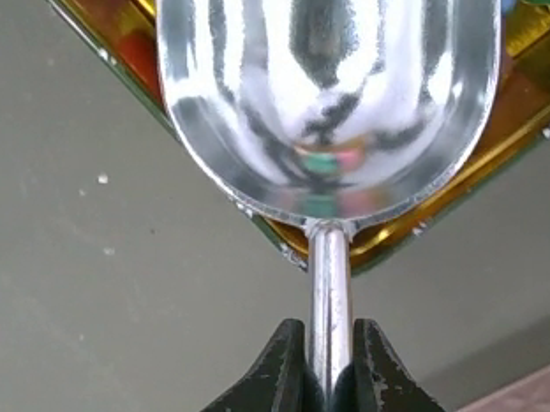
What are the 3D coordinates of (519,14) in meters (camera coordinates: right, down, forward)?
(0.058, -0.045, 0.160)

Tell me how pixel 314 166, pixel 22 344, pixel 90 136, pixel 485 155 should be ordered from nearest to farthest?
pixel 314 166 → pixel 485 155 → pixel 90 136 → pixel 22 344

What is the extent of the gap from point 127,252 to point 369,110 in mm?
106

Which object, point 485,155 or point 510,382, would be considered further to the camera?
point 510,382

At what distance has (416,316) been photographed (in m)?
0.21

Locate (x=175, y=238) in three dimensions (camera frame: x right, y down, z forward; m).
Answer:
(-0.027, 0.009, 0.196)

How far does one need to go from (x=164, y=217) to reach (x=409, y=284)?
0.240ft

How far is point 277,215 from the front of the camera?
11.6 cm

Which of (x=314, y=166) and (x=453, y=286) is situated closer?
(x=314, y=166)

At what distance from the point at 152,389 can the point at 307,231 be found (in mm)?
120

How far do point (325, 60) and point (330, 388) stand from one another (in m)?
0.05

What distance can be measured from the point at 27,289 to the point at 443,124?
136 millimetres

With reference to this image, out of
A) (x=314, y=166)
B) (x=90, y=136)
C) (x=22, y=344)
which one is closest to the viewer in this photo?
(x=314, y=166)

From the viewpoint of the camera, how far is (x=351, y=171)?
11.4 centimetres

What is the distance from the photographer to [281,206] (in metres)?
0.12

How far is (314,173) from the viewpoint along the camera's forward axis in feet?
0.38

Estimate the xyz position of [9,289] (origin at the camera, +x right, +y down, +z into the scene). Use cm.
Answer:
(-7.4, 2.4, 20.2)

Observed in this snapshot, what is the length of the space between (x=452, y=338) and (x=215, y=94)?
0.426 ft

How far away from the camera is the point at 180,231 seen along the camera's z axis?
195mm

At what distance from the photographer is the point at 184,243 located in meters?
0.20

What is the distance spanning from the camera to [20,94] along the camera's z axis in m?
0.18

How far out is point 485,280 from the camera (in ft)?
0.66

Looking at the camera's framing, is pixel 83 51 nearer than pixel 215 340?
Yes
